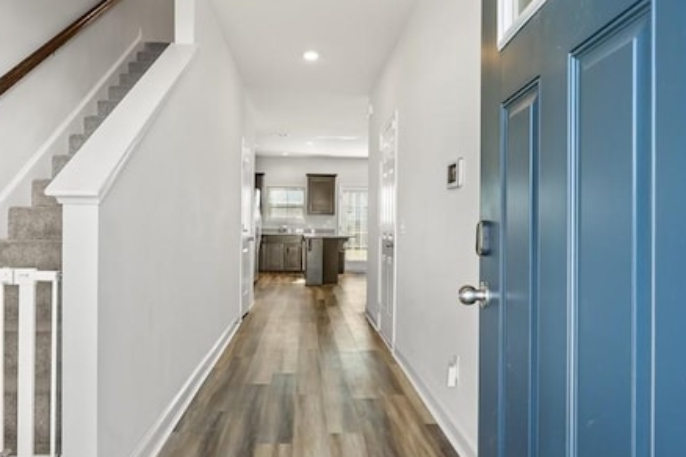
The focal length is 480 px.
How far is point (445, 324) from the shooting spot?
2.56 meters

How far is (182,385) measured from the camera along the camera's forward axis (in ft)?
9.00

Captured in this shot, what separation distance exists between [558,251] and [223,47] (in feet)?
12.3

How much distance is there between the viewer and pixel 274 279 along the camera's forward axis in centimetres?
931

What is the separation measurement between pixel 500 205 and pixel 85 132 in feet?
11.2

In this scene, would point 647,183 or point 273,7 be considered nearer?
point 647,183

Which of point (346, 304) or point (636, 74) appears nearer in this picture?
point (636, 74)

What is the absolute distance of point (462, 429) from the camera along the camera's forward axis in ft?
7.39

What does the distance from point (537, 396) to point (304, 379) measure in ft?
8.70

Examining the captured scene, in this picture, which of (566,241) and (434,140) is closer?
(566,241)

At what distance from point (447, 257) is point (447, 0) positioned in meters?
1.39

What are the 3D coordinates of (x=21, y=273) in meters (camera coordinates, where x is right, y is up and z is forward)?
(-1.08, -0.15, 1.59)

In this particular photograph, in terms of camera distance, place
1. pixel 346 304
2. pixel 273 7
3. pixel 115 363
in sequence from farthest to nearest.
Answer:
pixel 346 304 → pixel 273 7 → pixel 115 363

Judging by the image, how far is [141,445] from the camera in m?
2.05

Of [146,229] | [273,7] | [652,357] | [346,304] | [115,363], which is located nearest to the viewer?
[652,357]

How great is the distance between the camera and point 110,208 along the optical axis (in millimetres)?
1714

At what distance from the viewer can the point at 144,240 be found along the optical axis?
6.90 feet

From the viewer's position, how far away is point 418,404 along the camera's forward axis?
291cm

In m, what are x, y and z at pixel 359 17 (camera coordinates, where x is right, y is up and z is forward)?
(0.12, 1.61, 3.66)

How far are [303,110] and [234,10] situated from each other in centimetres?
315

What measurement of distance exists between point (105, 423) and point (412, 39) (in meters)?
3.05

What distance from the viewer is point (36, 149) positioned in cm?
302

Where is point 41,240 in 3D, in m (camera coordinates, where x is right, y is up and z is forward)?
(-1.56, -0.06, 2.46)
